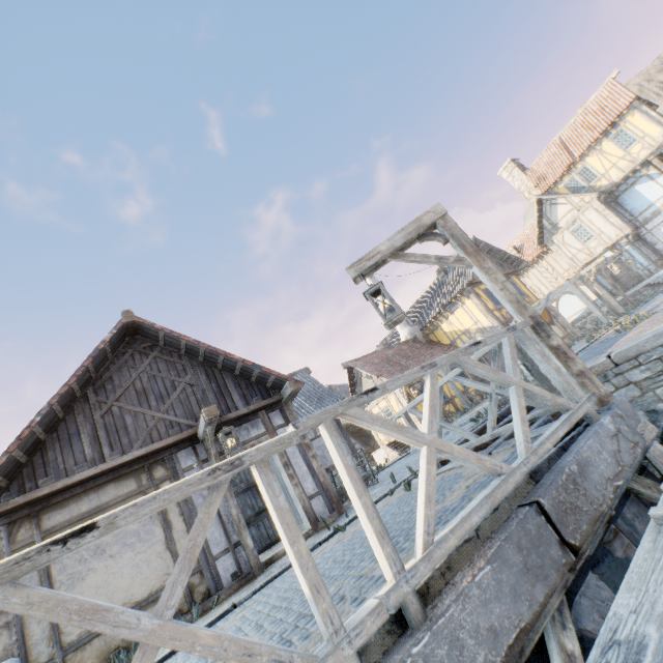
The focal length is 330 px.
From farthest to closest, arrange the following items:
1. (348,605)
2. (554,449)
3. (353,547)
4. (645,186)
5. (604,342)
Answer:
(645,186) > (604,342) > (353,547) > (554,449) > (348,605)

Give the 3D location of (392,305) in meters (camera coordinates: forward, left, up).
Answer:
(4.33, -0.79, 0.34)

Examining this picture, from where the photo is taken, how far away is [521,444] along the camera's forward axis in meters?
2.62

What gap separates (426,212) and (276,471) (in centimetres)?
882

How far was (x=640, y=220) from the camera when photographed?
21547 mm

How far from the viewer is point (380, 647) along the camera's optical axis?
161 centimetres

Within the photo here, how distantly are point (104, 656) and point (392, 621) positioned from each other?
6303mm

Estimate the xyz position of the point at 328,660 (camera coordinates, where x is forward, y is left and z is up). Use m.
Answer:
(1.44, 0.01, -1.43)

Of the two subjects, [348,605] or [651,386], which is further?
[651,386]

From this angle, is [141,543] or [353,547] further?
[141,543]

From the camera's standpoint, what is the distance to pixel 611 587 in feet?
7.36

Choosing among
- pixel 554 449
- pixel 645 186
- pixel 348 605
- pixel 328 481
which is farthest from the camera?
pixel 645 186

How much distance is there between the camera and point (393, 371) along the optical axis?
18.7 metres

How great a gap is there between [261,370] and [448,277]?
1806 cm

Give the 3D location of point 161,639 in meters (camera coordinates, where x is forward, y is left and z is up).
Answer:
(1.30, 0.67, -1.21)

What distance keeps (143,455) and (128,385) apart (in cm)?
156

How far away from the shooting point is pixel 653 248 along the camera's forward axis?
21406 millimetres

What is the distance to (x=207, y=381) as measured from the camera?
7.93 m

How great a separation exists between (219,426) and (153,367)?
2037 mm

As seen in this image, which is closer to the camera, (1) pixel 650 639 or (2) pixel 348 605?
(1) pixel 650 639

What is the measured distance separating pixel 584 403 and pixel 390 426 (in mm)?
2215

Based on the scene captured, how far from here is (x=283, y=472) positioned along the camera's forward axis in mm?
7754

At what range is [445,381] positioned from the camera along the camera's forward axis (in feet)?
16.6
